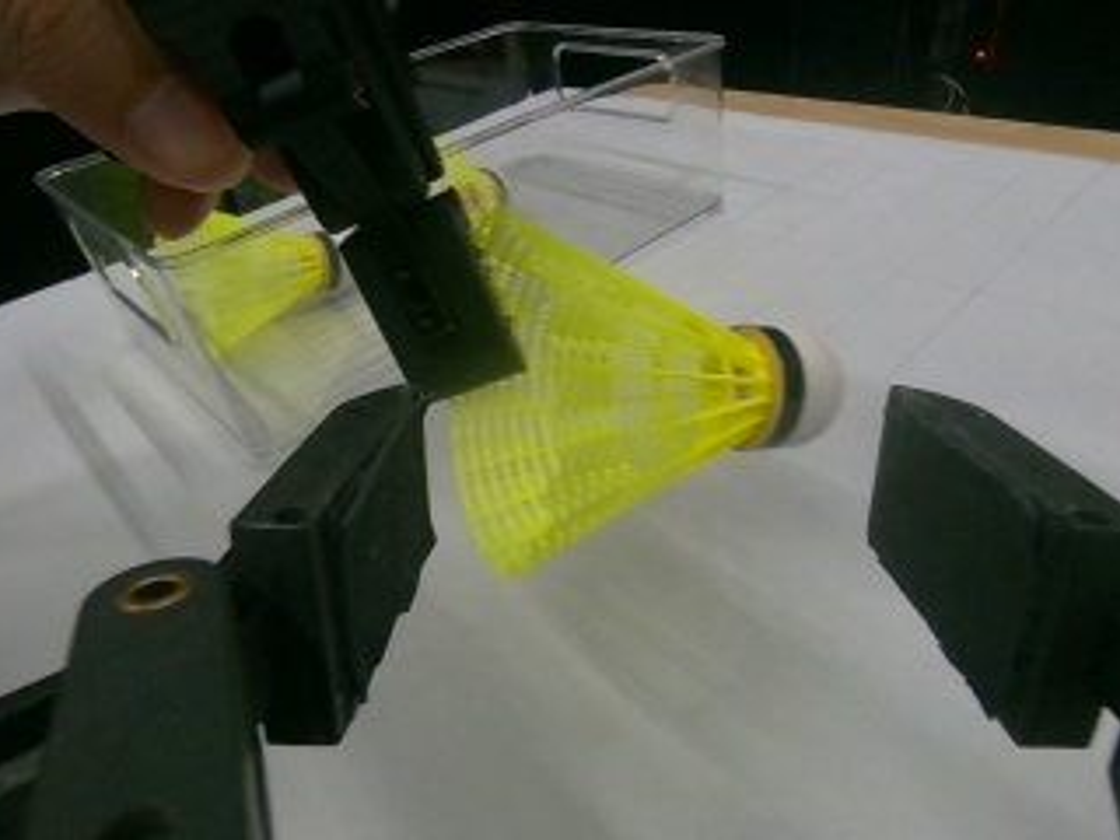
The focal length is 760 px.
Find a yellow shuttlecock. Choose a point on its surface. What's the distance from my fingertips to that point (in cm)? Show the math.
Where the fingertips would meet: pixel (650, 464), depth ~ 11.2 cm
Yellow shuttlecock: pixel (243, 285), depth ~ 22.3 cm
Ahead = object depth - fingertip depth = 22.3 - 11.2 = 11.1 cm
Right of the fingertips ~ -11.1 cm
Down from the fingertips ~ -4.6 cm
Straight-line distance = sqrt(ahead**2 + right**2 + down**2) = sqrt(11.1**2 + (-11.1)**2 + (-4.6)**2) = 16.4 cm
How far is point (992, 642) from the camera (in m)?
0.080
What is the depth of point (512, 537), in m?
0.143
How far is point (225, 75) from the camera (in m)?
0.100
